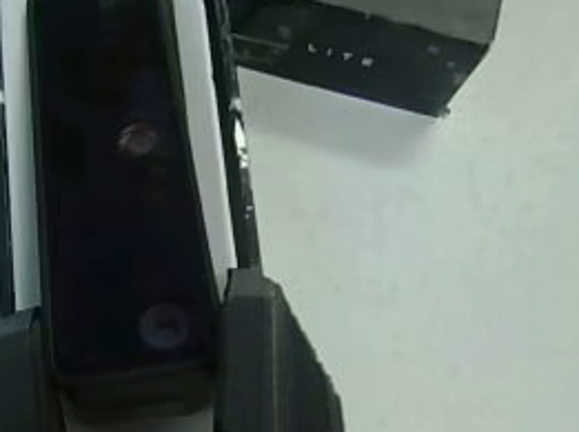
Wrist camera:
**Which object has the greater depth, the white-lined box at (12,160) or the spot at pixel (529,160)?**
The spot at pixel (529,160).

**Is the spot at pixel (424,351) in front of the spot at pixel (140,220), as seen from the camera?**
No.

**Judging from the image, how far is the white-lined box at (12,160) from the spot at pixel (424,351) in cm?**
9.3 centimeters.

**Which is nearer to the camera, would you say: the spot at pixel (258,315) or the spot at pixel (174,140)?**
The spot at pixel (258,315).

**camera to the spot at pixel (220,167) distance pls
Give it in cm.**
12.8 centimeters.

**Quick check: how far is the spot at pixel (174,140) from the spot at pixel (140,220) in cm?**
1.7 centimeters.

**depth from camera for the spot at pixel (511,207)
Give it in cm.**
16.2 centimeters.

